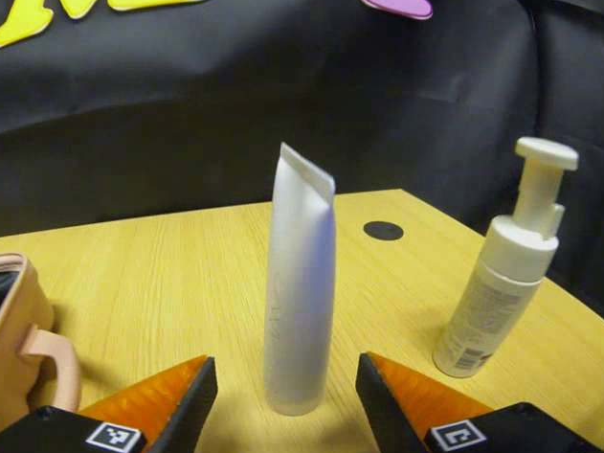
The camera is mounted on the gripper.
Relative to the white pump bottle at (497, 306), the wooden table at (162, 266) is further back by 15.1 cm.
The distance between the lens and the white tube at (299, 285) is 11.1 cm.
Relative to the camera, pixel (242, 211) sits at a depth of 41.7 cm.
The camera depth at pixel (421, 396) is 9.2 cm.
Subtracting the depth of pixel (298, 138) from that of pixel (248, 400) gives -24.7 cm.
